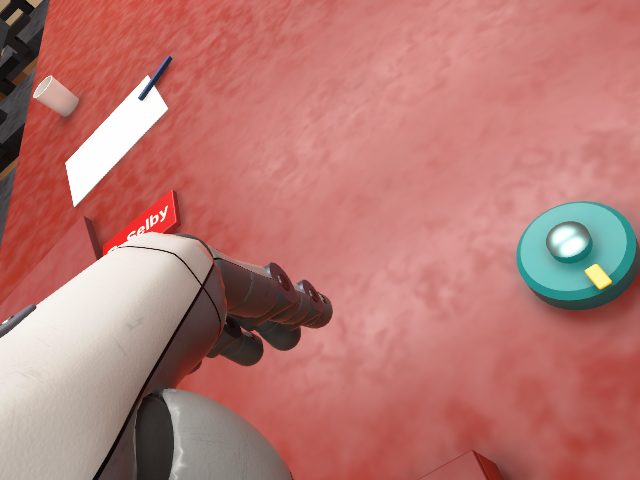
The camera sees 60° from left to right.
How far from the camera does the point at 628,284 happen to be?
0.47 meters

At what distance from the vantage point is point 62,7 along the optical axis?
88.93 inches

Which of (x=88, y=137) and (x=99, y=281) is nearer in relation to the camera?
(x=99, y=281)

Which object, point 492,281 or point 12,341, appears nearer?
point 12,341

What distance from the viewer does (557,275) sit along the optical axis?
487 millimetres

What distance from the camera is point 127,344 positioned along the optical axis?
0.10m

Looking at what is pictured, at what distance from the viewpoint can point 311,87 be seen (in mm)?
911

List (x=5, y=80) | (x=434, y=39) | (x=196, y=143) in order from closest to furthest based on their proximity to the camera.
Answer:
1. (x=434, y=39)
2. (x=196, y=143)
3. (x=5, y=80)

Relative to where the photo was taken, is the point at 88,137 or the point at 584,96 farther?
the point at 88,137

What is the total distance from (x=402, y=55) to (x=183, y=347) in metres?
0.77

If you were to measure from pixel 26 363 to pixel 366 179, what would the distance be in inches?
26.02

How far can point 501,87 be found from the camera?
2.201 ft

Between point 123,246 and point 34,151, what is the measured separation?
5.402 feet

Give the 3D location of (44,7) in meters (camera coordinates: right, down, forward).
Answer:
(-1.768, -1.492, 3.577)

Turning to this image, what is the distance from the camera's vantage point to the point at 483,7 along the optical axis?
0.76m

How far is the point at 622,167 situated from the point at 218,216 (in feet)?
1.88

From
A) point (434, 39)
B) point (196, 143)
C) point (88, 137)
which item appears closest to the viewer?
point (434, 39)

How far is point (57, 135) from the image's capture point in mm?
1522

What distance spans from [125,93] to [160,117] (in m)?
0.26

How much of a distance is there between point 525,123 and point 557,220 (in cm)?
15.9

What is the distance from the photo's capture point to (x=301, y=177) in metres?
0.81

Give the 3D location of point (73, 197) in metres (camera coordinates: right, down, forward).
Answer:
(-0.549, -0.095, 1.242)

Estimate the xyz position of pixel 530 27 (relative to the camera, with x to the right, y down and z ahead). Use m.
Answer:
(0.261, -0.264, 0.692)
